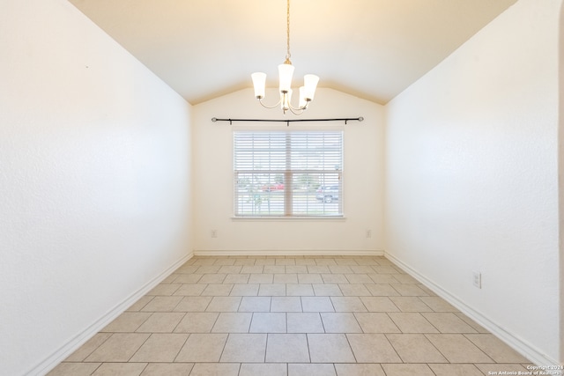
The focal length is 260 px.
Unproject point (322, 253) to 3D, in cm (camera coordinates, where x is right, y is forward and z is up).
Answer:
(63, 394, -100)

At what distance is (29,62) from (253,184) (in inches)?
110

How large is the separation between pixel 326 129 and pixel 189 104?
82.4 inches

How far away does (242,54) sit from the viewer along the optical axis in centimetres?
280

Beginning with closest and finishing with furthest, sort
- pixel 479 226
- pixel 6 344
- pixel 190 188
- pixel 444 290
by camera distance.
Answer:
1. pixel 6 344
2. pixel 479 226
3. pixel 444 290
4. pixel 190 188

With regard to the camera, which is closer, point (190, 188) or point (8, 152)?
point (8, 152)

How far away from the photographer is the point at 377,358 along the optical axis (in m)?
1.63

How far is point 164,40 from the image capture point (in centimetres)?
229

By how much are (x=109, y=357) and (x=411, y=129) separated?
11.6 ft

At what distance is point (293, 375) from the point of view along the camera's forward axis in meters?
1.48

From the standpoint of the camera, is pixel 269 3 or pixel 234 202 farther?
pixel 234 202

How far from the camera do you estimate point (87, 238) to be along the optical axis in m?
1.84

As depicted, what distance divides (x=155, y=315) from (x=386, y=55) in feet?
10.8

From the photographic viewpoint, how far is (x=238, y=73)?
3.27 metres

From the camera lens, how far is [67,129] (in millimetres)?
1683

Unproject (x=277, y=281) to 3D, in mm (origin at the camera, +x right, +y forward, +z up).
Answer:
(-55, 2902, -1058)

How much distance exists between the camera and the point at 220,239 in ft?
13.0

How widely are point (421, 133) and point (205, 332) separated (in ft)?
9.51

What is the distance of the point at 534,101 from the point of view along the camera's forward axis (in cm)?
158

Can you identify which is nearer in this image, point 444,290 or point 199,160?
point 444,290

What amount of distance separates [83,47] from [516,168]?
3.09 metres

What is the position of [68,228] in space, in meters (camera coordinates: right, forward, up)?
(-1.40, 1.68, -0.27)

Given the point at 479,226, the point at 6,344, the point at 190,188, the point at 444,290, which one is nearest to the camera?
the point at 6,344
